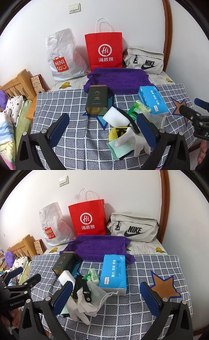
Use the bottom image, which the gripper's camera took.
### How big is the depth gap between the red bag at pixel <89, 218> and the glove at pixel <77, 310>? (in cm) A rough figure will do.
30

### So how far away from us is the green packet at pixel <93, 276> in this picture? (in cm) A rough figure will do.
26

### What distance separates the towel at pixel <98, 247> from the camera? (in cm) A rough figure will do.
48

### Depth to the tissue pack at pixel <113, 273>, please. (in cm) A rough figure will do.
27

